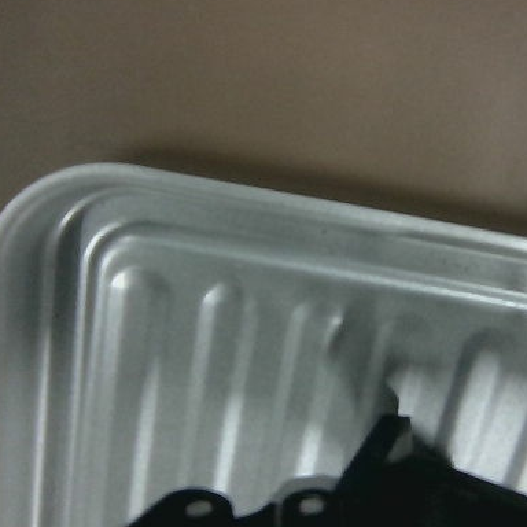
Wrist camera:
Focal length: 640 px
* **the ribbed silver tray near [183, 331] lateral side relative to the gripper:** Left.
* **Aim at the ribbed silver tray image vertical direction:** Up.
